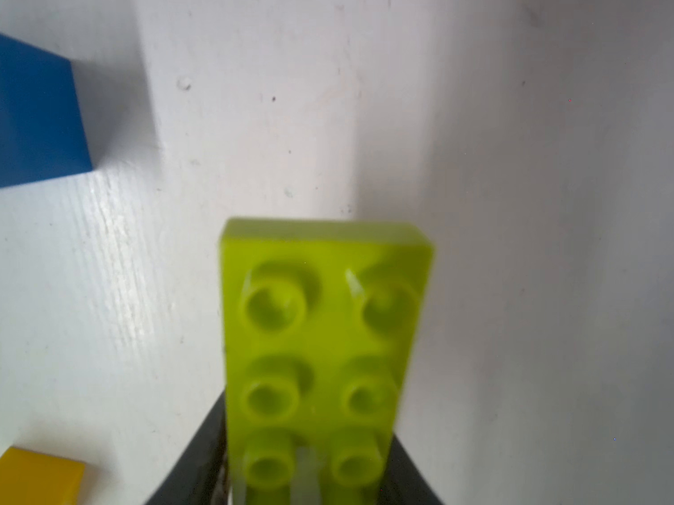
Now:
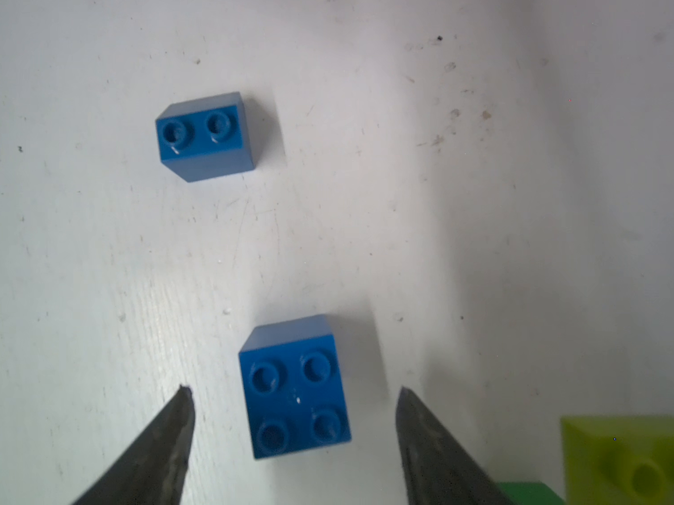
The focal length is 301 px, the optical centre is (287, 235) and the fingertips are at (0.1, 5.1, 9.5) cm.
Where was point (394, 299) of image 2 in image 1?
[180, 56]
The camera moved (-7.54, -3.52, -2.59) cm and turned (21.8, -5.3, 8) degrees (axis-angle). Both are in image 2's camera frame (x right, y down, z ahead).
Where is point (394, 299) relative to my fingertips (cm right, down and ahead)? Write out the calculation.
In image 1: (180, 56)
Lens distortion: small
Corrected for the turn = (180, 56) rotated by (-21.8, 5.3, -8) degrees = (209, 202)
Shift in x = 209 − 394 = -185 px
Pixels from centre = 209 − 287 = -78 px
Depth = (focal length × move right − pixels from centre × move ahead) ÷ shift = (301 × (-7.54) − (-78) × (-2.59)) ÷ (-185) = (-2269.54 − 202.02) ÷ (-185) = -2471.56 ÷ (-185) = 13.4 cm
Right of the camera ≈ 4.7 cm
Down from the camera ≈ 2.7 cm
Offset = (right, down, depth) − fingertips = (4.7, 2.7, 13.4) − (0.1, 5.1, 9.5) = (4.6, -2.4, 3.9) cm
Between the fingers? no
